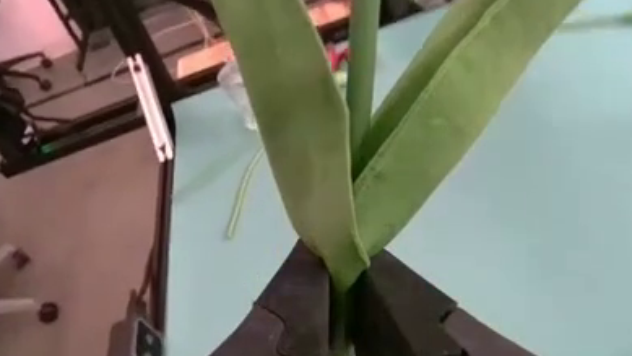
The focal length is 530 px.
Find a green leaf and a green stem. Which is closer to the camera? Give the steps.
Green leaf: pixel (262, 10), depth ≈ 8.9 cm
Green stem: pixel (251, 169), depth ≈ 62.8 cm
Depths: 8.9 < 62.8
Answer: green leaf
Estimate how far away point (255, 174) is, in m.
0.622
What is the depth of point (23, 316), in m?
1.850
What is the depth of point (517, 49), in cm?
10.3
